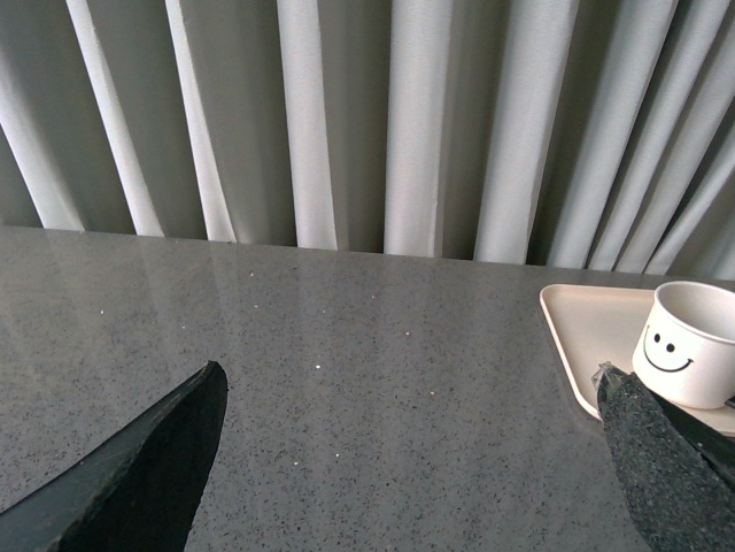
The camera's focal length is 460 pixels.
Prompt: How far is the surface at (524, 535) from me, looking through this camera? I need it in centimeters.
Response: Around 32.0 cm

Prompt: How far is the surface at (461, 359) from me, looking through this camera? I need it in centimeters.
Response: Around 47.5 cm

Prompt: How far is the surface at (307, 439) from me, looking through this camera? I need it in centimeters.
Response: Around 38.5 cm

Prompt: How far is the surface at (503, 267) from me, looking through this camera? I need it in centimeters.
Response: Around 64.0 cm

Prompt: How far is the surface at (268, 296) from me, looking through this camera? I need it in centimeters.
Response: Around 57.2 cm

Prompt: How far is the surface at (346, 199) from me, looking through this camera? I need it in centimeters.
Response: Around 63.8 cm

